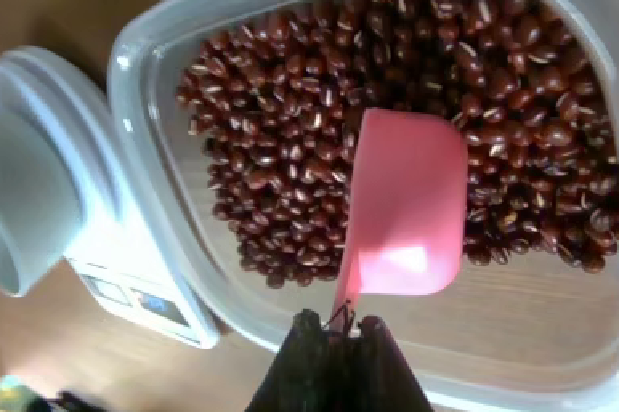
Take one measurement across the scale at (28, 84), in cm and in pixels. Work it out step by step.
Physical size ≈ 22.6 cm
Opposite edges: (8, 51), (185, 342)
Size in pixels = √((185 - 8)² + (342 - 51)²) = 341 px
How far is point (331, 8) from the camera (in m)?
0.138
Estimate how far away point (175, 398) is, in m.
0.485
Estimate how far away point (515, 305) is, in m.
0.199
